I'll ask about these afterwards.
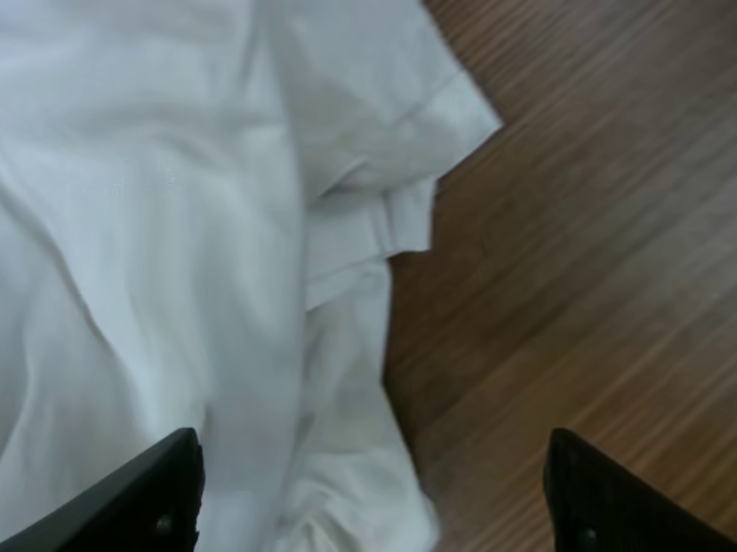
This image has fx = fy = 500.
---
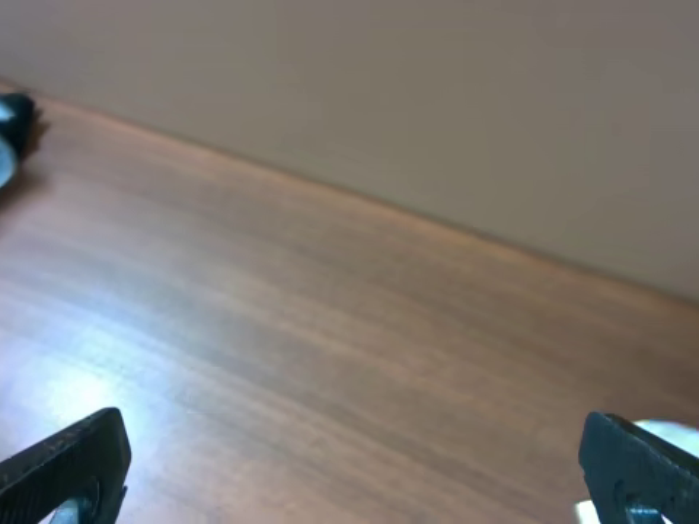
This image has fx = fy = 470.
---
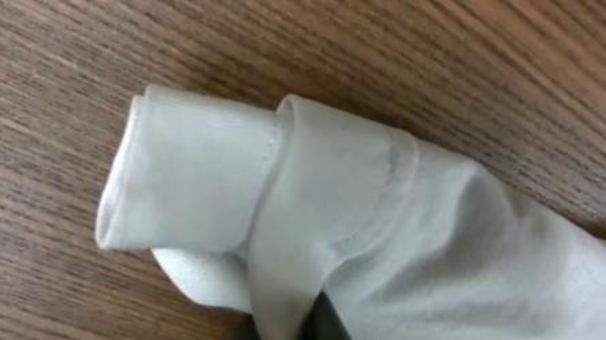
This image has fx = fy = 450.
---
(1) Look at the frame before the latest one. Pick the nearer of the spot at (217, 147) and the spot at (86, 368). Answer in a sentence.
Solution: The spot at (86, 368) is nearer.
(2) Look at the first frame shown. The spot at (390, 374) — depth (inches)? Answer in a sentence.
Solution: It's about 6.8 inches away.
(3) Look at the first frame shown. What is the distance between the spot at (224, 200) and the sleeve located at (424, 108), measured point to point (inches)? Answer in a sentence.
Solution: That's roughly 2.7 inches.
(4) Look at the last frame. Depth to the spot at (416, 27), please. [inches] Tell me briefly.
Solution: About 3.4 inches from the camera.
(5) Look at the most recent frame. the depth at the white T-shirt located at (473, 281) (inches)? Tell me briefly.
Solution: Estimated at 3.9 inches.
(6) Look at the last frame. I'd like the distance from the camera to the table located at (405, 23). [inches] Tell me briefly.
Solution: About 3.4 inches from the camera.
